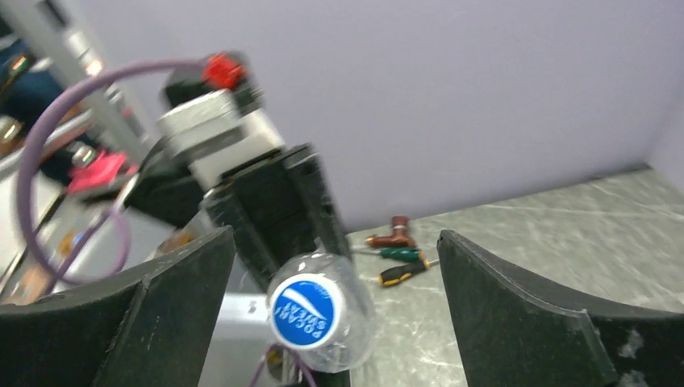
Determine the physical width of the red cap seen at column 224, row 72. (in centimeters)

Roughly 2.2 centimetres

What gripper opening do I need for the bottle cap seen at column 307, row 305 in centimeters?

Roughly 3.0 centimetres

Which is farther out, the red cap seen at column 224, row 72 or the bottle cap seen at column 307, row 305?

The red cap

